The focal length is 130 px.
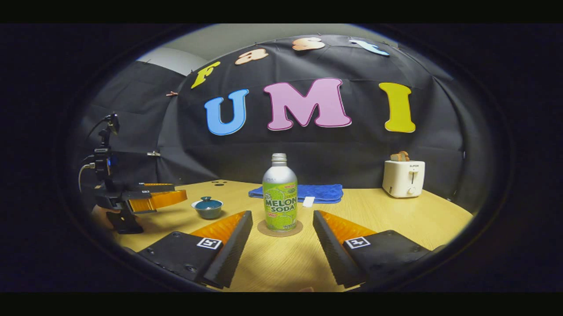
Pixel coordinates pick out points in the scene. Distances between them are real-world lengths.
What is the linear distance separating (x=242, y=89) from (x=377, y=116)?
673 mm

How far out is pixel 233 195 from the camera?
0.494 m

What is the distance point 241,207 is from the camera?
38.3 centimetres

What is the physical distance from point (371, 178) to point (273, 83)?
675mm

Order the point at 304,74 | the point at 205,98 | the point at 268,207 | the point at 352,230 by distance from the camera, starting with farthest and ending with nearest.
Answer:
the point at 205,98, the point at 304,74, the point at 268,207, the point at 352,230

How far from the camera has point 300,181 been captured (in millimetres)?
600

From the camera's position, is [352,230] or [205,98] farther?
[205,98]

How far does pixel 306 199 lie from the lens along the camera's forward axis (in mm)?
412

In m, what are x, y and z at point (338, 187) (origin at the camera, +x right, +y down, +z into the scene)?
(0.227, 0.087, 0.500)

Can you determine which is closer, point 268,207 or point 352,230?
point 352,230

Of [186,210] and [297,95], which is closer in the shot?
[186,210]

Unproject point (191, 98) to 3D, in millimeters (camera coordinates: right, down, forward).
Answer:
(-589, -526, 571)

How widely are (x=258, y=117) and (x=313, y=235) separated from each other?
573 mm

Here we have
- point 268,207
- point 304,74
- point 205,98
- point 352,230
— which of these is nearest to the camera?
point 352,230

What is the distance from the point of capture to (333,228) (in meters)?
0.101

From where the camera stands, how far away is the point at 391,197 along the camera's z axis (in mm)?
348

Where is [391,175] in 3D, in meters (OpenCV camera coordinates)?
(0.423, 0.029, 0.370)

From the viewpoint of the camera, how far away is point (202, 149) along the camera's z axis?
29.17 inches

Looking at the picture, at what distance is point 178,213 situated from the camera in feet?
0.898

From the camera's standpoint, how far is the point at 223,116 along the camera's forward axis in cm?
63.2

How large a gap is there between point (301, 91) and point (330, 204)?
52.5 cm

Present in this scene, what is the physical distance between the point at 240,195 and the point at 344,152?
46.4 cm

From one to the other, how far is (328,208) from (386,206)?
202mm
